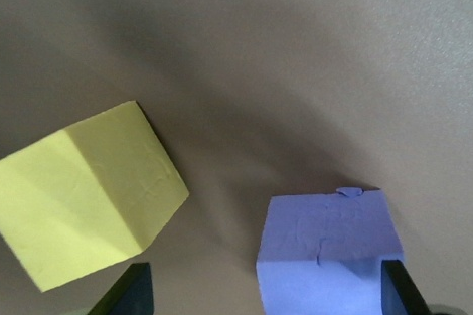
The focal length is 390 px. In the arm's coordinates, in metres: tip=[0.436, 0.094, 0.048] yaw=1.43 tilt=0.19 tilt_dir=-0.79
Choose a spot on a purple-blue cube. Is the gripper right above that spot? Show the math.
Purple-blue cube: at (327, 269)
Going straight down, the gripper lands at: (267, 266)
Gap right in the picture ≈ 0.025 m
Gap up in the picture ≈ 0.006 m
Picture right, in the arm's axes = (cos(yaw), sin(yaw)) = (cos(1.43), sin(1.43)) = (0.140, 0.990)
Picture up, in the arm's axes = (-sin(yaw), cos(yaw)) = (-0.990, 0.140)
Move = gap right × picture right + gap up × picture up = 0.025 × (0.140, 0.990) + 0.006 × (-0.990, 0.140) = (-0.002, 0.026) m
New position = tip + move = (0.436, 0.094) + (-0.002, 0.026) = (0.434, 0.120) m
Length of the move = √((-0.002)² + 0.026²) = 0.026 m
Lined up (within 0.02 m)? 0.026 ≥ 0.02, so no
